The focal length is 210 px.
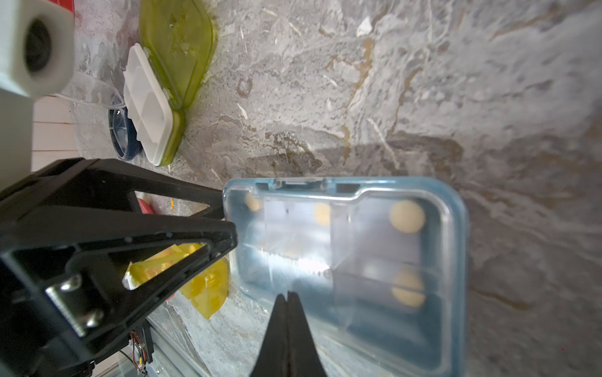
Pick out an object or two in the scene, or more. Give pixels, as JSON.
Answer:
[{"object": "clear lid", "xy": [374, 248]}]

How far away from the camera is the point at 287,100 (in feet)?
0.377

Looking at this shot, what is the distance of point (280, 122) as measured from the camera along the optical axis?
0.120m

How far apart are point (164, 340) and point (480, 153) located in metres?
0.426

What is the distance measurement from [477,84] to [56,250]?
0.156 metres

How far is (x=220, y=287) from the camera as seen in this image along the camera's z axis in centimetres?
17.5

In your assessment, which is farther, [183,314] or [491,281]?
[183,314]

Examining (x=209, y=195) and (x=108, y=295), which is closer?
(x=108, y=295)

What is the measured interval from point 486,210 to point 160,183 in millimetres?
158

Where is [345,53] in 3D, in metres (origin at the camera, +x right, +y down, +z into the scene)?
(0.025, -0.054, 0.092)

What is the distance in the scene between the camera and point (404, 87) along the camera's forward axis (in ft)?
0.264

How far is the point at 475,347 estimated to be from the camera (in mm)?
78

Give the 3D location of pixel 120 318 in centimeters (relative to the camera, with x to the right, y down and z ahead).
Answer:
(-7.7, 5.6, 9.6)

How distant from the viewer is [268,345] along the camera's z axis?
0.215 ft

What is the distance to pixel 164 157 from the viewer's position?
7.84 inches

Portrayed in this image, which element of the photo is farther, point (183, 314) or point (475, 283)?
point (183, 314)

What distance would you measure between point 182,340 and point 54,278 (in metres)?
0.251

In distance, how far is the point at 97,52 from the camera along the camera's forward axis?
1.038ft
